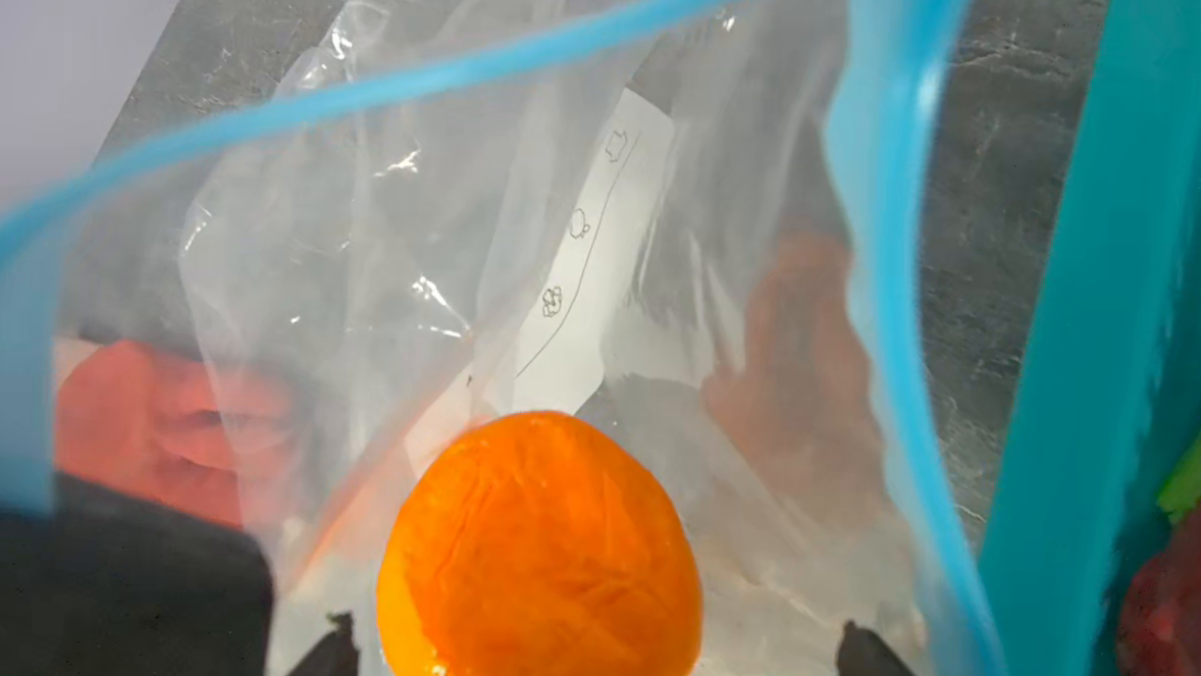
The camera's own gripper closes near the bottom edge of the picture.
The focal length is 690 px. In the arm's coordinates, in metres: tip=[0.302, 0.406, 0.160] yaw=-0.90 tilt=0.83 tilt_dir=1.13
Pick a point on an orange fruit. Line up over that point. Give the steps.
Orange fruit: pixel (535, 587)
Where the gripper would land: (645, 637)
Error right in the image ≈ -0.016 m
Error up in the image ≈ 0.007 m
Image right, in the arm's axes = (cos(yaw), sin(yaw)) = (cos(-0.90), sin(-0.90)) = (0.622, -0.783)
Image up, in the arm's axes = (-sin(yaw), cos(yaw)) = (0.783, 0.622)
Move = error right * image right + error up * image up = -0.016 * (0.622, -0.783) + 0.007 * (0.783, 0.622) = (-0.004, 0.017) m
Goal = tip + move = (0.302, 0.406) + (-0.004, 0.017) = (0.298, 0.423) m
Length of the move = sqrt((-0.004)^2 + 0.017^2) = 0.017 m
Lined up to begin with (within 0.02 m)? 0.017 < 0.02, so yes
